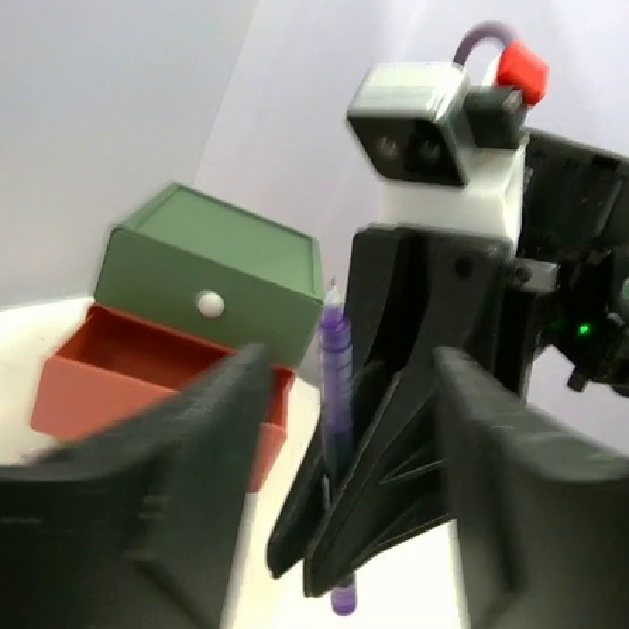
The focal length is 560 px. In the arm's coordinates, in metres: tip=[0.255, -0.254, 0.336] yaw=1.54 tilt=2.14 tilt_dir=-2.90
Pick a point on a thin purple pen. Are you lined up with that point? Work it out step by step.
Thin purple pen: at (334, 340)
Going straight down, the gripper lands at: (259, 560)
Error right in the picture ≈ -0.005 m (measured parallel to the ground, though from here the point appears right of the landing spot)
Error up in the picture ≈ 0.010 m
Picture right, in the arm's axes = (cos(yaw), sin(yaw)) = (cos(1.54), sin(1.54)) = (0.031, 1.000)
Picture up, in the arm's axes = (-sin(yaw), cos(yaw)) = (-1.000, 0.031)
Move = error right * picture right + error up * picture up = -0.005 * (0.031, 1.000) + 0.010 * (-1.000, 0.031) = (-0.010, -0.005) m
Target = tip + move = (0.255, -0.254) + (-0.010, -0.005) = (0.245, -0.259) m
Distance to move = sqrt((-0.010)^2 + (-0.005)^2) = 0.011 m
Lined up (within 0.02 m)? 0.011 < 0.02, so yes
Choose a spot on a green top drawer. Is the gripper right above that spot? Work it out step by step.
Green top drawer: at (188, 244)
Going straight down, the gripper lands at: (259, 560)
Error right in the picture ≈ -0.130 m
Error up in the picture ≈ 0.325 m
Picture right, in the arm's axes = (cos(yaw), sin(yaw)) = (cos(1.54), sin(1.54)) = (0.031, 1.000)
Picture up, in the arm's axes = (-sin(yaw), cos(yaw)) = (-1.000, 0.031)
Move = error right * picture right + error up * picture up = -0.130 * (0.031, 1.000) + 0.325 * (-1.000, 0.031) = (-0.329, -0.120) m
Target = tip + move = (0.255, -0.254) + (-0.329, -0.120) = (-0.074, -0.374) m
Distance to move = sqrt((-0.329)^2 + (-0.120)^2) = 0.350 m
Lined up (within 0.02 m)? 0.350 >= 0.02, so no
